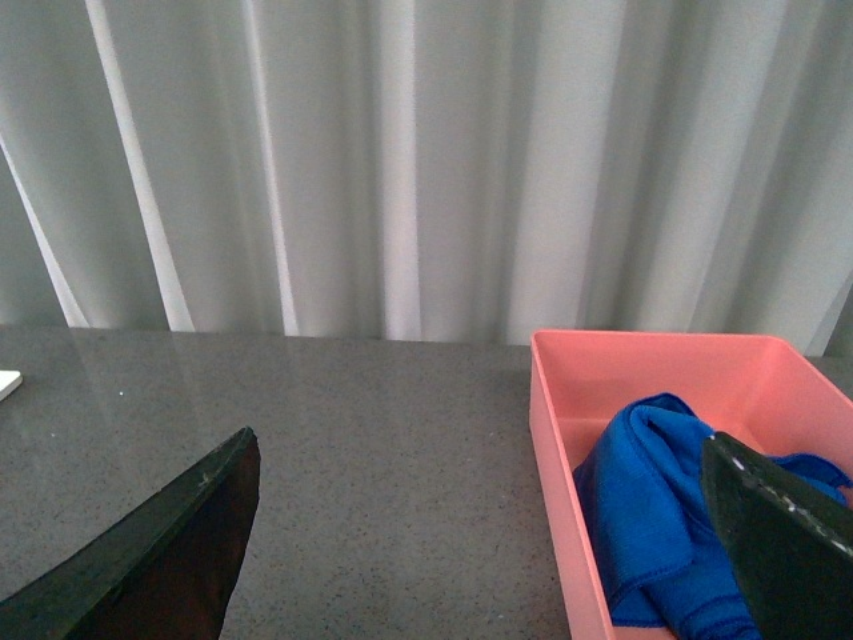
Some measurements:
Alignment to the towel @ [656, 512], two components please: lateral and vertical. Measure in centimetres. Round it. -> 15 cm right, 22 cm down.
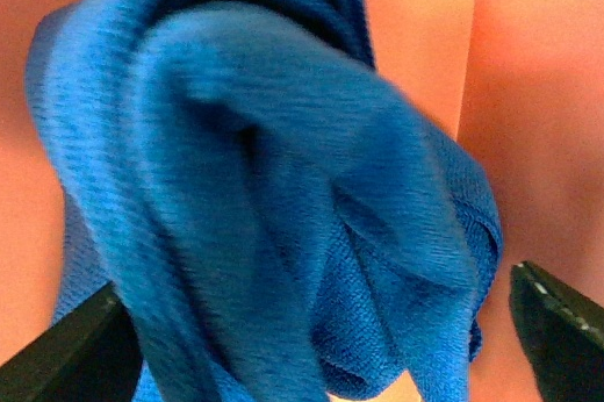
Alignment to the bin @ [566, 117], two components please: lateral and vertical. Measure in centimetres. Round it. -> 9 cm right, 0 cm up.
